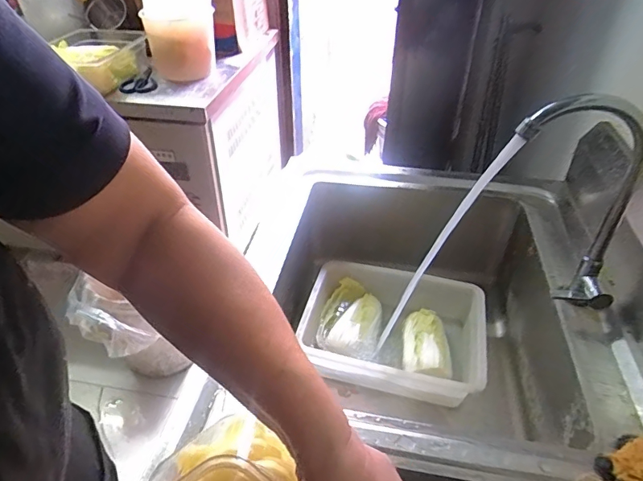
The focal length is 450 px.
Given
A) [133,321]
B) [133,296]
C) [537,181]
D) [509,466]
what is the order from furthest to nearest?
1. [133,321]
2. [537,181]
3. [509,466]
4. [133,296]

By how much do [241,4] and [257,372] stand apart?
159.8 centimetres

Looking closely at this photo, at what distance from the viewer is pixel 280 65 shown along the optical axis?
2069mm

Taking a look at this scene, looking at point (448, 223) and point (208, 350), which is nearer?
point (208, 350)

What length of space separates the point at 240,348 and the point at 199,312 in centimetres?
3.6

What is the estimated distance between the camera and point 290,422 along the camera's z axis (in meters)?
0.274

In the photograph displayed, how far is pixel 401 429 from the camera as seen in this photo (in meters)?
0.504

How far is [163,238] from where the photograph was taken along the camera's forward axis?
11.27 inches

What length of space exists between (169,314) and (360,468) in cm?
15.7

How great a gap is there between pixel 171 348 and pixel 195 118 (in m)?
0.768

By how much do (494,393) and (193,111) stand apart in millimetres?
1057

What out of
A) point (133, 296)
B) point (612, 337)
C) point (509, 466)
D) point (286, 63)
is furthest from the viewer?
point (286, 63)

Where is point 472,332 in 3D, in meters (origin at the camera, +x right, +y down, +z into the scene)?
(0.288, 0.176, 0.869)

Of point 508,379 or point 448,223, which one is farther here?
point 508,379

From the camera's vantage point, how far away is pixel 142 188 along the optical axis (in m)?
0.280

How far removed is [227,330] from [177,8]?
4.306 ft

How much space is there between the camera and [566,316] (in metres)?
0.655

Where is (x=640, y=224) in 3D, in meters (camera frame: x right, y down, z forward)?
(0.471, -0.023, 0.676)

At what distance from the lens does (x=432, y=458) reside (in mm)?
478

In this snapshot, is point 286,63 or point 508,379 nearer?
point 508,379

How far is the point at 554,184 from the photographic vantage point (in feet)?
2.953

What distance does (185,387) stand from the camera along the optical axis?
1503mm

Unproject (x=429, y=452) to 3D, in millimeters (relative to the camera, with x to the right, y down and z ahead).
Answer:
(114, 225, 483)
